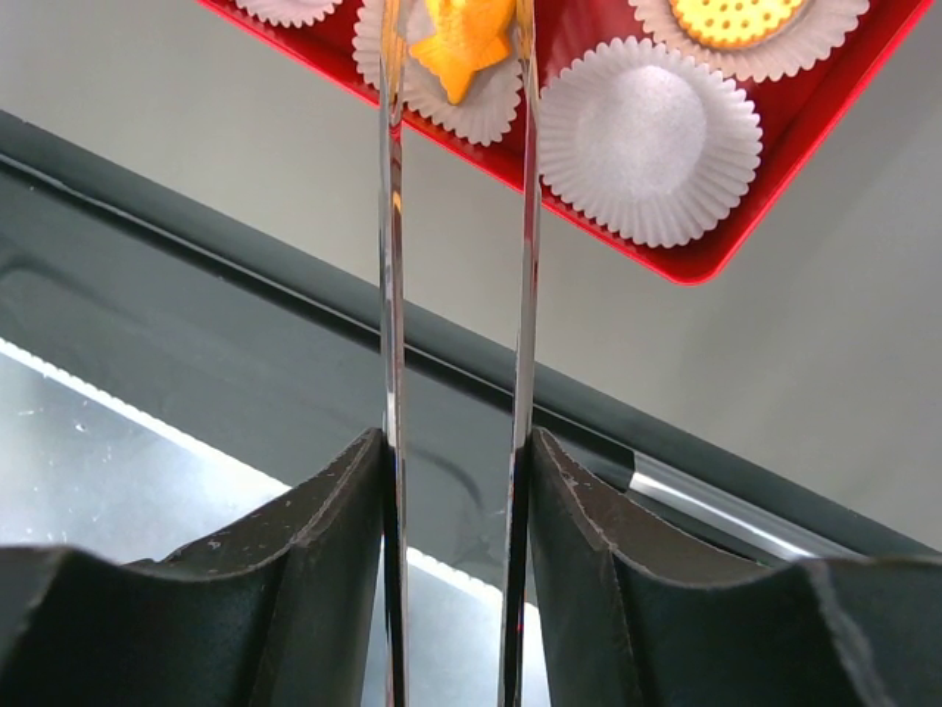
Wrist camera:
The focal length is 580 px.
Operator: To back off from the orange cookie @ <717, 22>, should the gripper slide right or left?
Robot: Left
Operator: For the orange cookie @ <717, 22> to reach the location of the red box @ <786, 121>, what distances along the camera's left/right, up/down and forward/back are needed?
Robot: Right: 0.031 metres, down: 0.029 metres, forward: 0.013 metres
